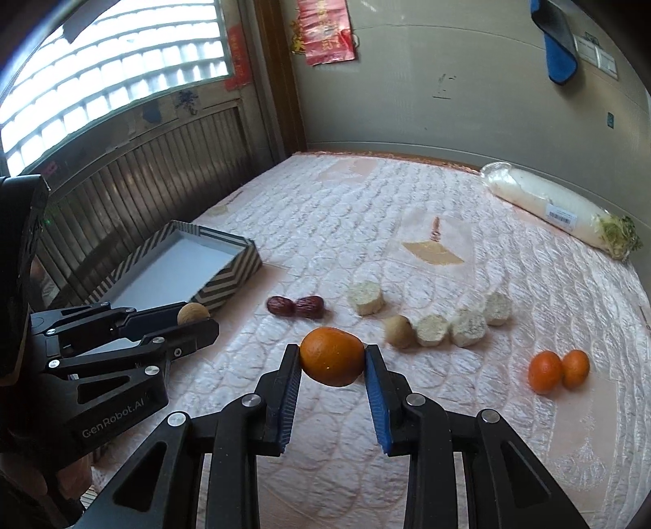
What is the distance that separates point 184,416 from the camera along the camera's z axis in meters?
0.065

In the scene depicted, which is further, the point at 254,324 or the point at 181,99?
the point at 181,99

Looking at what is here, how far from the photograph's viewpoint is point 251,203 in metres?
0.433

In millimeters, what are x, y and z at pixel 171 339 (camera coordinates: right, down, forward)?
(-86, 28, 117)

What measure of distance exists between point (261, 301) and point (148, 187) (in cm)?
42.7

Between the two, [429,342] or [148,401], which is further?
[429,342]

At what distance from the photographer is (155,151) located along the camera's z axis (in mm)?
390

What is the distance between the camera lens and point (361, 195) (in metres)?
0.393

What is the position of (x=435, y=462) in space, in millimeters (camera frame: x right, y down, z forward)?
(28, 45, 49)

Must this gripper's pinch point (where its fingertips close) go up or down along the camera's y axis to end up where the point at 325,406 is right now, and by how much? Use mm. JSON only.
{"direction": "down", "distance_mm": 49}

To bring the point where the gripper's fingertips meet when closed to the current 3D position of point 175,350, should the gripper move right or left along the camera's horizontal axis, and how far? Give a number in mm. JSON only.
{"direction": "left", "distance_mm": 83}

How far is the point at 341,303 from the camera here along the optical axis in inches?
9.33

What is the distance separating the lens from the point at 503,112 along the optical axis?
423 mm

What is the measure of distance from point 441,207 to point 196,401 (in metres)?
0.397

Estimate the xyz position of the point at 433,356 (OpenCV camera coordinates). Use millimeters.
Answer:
(86, 54, 184)

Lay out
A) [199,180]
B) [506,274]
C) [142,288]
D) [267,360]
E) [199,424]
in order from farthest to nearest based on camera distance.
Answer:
1. [199,180]
2. [142,288]
3. [506,274]
4. [267,360]
5. [199,424]

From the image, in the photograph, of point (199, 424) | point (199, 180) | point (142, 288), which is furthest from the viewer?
point (199, 180)

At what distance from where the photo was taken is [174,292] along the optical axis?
28.2 cm

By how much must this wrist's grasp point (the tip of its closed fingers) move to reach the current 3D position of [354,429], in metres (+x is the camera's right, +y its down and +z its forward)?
(0.018, 0.061, 0.025)

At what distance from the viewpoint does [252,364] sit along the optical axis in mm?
200

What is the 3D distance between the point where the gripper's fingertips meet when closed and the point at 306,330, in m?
0.093

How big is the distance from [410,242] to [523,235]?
0.601ft

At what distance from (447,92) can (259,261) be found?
679 mm

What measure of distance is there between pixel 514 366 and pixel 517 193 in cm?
30.3

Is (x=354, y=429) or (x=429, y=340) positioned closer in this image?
(x=354, y=429)

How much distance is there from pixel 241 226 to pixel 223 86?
0.470 metres

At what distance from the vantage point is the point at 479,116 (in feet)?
1.553
